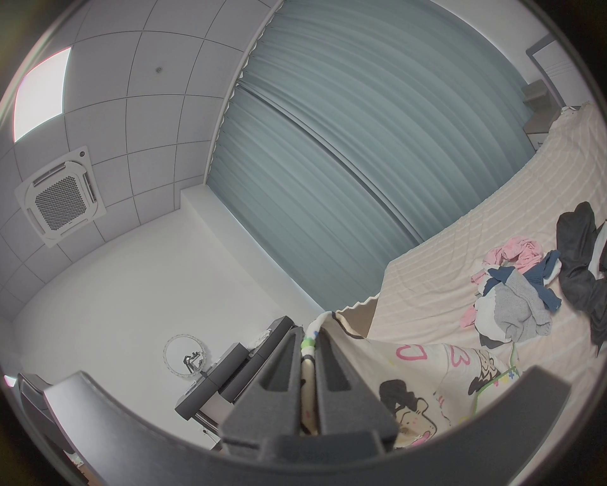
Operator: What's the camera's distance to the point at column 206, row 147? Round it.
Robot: 187 centimetres
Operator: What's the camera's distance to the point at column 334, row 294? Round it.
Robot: 204 centimetres
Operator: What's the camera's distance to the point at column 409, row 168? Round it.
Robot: 105 centimetres
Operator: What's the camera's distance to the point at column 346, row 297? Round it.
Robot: 198 centimetres
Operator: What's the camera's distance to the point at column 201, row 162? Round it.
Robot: 201 centimetres
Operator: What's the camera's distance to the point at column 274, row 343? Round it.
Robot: 172 centimetres
